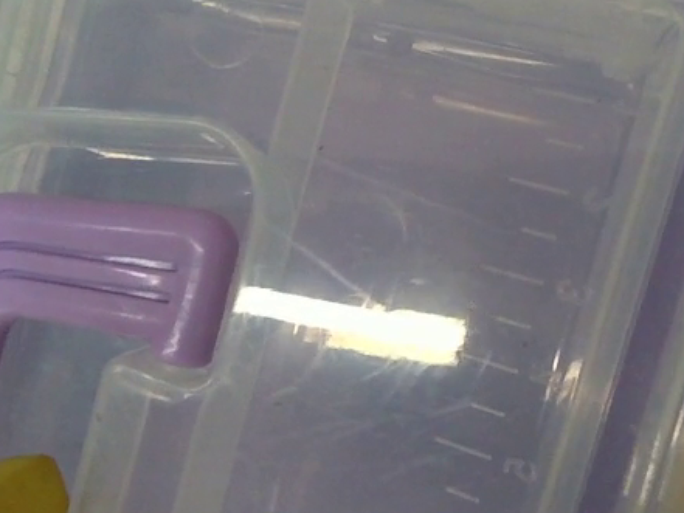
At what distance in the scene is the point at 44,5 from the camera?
23.2 centimetres

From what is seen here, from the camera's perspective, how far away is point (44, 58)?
232 millimetres

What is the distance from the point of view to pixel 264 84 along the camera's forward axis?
0.199m

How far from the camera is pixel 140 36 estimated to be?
0.718ft

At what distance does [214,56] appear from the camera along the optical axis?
0.208m

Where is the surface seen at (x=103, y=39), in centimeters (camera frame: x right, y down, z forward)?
(-8.8, -8.0, 22.3)

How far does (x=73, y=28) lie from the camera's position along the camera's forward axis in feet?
0.746

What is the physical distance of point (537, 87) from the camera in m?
0.164

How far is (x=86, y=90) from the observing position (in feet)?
0.739

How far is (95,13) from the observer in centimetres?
22.5
